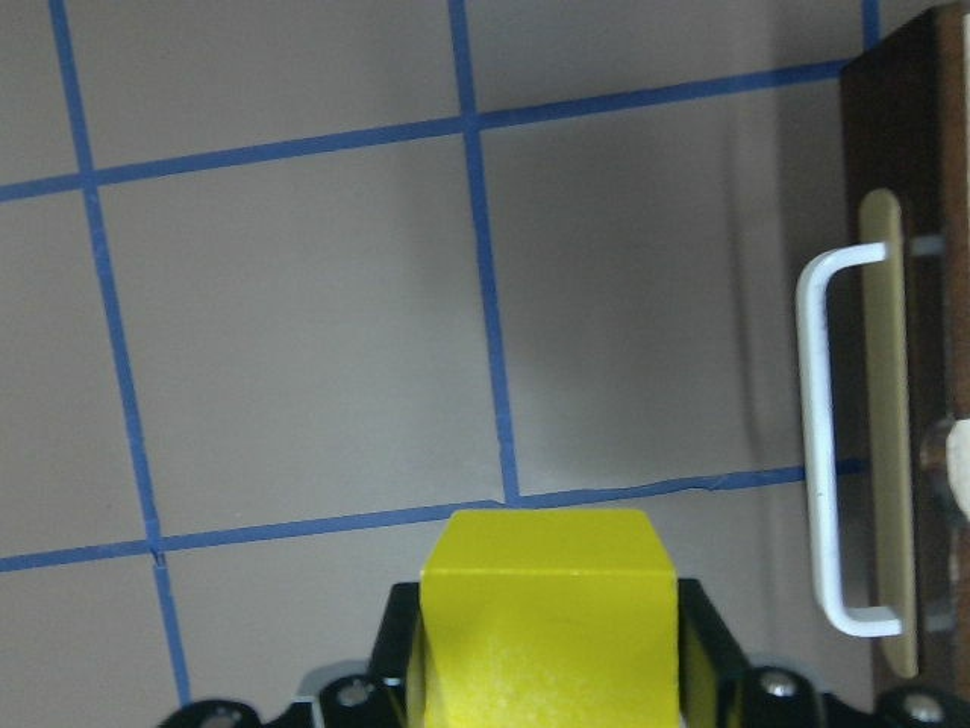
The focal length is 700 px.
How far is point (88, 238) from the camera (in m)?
0.441
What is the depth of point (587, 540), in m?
0.154
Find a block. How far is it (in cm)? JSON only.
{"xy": [550, 605], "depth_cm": 13.7}
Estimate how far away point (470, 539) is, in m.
0.156
